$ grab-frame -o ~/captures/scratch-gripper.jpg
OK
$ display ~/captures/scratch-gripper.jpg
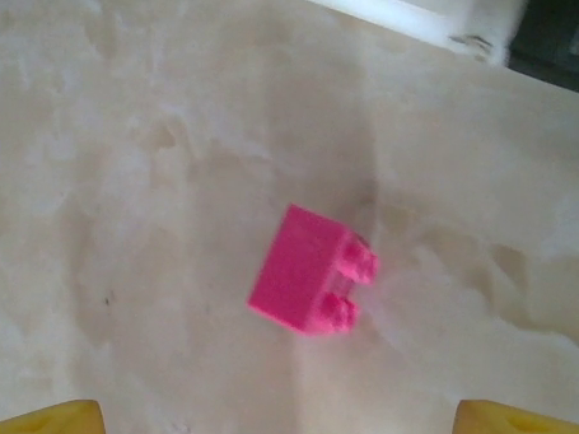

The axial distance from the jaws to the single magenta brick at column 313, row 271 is 1.9 in.
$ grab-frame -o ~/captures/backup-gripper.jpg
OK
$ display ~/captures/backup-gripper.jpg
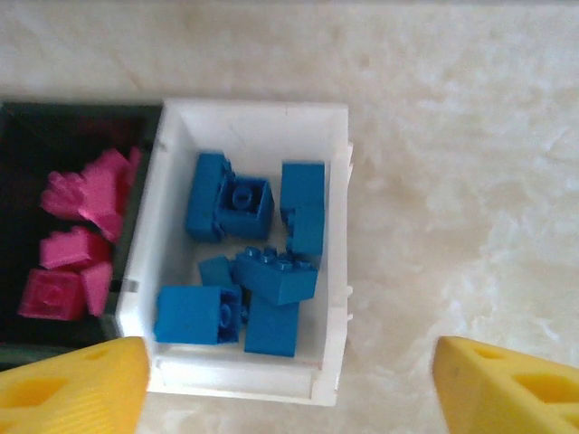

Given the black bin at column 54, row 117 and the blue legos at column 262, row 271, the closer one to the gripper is the blue legos.
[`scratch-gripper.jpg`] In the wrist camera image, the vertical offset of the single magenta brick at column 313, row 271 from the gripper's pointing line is 0.2 in up.
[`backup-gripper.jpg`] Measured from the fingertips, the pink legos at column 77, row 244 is 8.5 in away.
